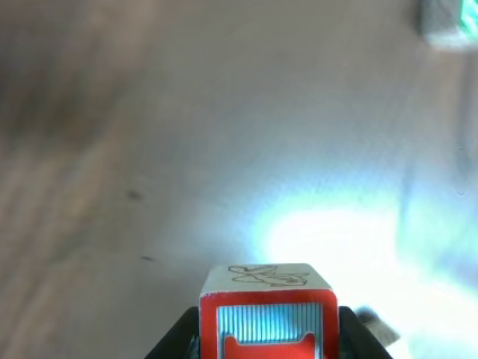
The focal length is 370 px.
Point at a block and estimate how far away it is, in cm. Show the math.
Pixel: (268, 303)
Endpoints: (201, 333), (338, 331)
Span in the image = √((338 - 201)² + (333 - 331)²) = 137 px
Physical span ≈ 2.9 cm
Depth = focal length · physical span / span in the image = 370 · 2.9 / 137 = 7.8 cm
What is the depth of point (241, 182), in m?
0.218
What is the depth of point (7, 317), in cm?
19.6
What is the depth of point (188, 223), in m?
0.214
